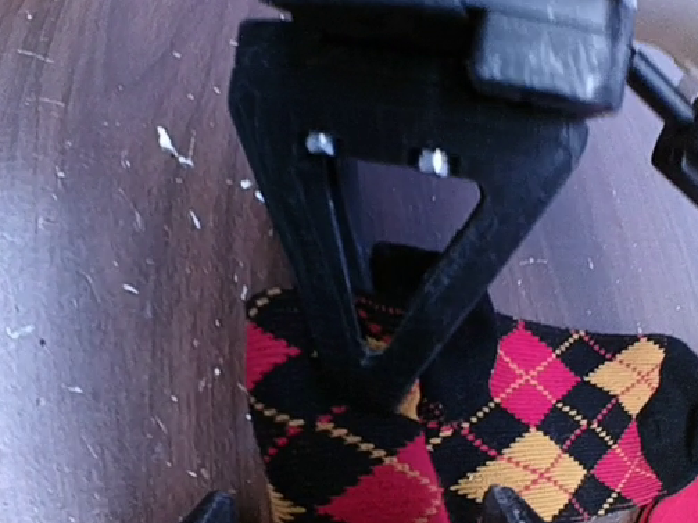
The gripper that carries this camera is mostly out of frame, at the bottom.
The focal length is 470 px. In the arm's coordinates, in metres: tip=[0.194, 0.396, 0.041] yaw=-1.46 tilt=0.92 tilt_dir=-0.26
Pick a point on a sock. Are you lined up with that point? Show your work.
Sock: pixel (361, 516)
Where the gripper would land, going straight down: (360, 516)
Error right in the image: about 0.000 m
Error up in the image: about -0.001 m
Image right, in the arm's axes = (cos(yaw), sin(yaw)) = (cos(-1.46), sin(-1.46)) = (0.111, -0.994)
Image up, in the arm's axes = (-sin(yaw), cos(yaw)) = (0.994, 0.111)
Move = error right * image right + error up * image up = 0.000 * (0.111, -0.994) + (-0.001) * (0.994, 0.111) = (-0.001, 0.000) m
New position = tip + move = (0.194, 0.396) + (-0.001, 0.000) = (0.193, 0.396) m
Distance to move = sqrt((-0.001)^2 + 0.000^2) = 0.001 m
Lined up (within 0.02 m)? 0.001 < 0.02, so yes
